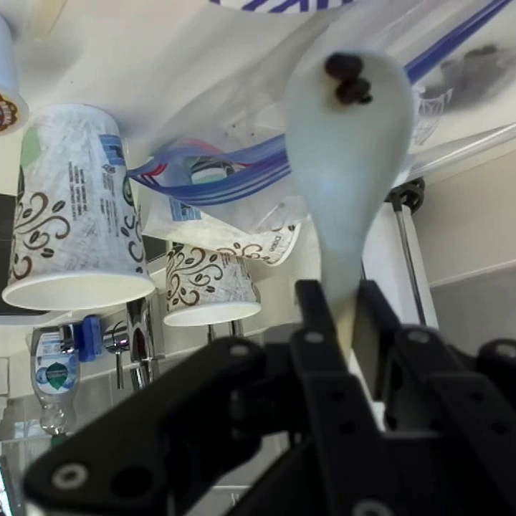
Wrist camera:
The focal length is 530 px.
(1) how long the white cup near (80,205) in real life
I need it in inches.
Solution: That's around 5.0 in.
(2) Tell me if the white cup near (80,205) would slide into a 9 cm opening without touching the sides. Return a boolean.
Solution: True
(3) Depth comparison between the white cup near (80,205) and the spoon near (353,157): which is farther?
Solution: It's the white cup.
